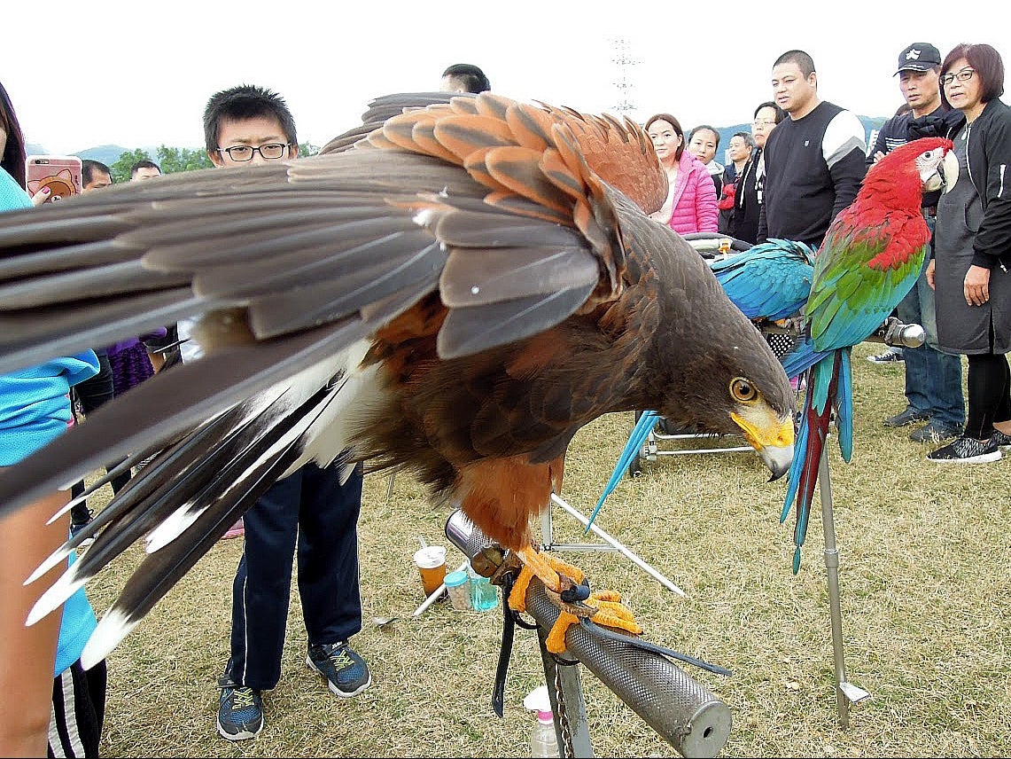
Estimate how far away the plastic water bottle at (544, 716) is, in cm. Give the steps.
Edges: (535, 688), (545, 757)
True size ≈ 19.0 cm
Size in the image = √((545 - 535)² + (757 - 688)²) = 70 px
Focal length ≈ 660 px
Depth = focal length · true size / size in the image = 660 · 19.0 / 70 = 179.1 cm
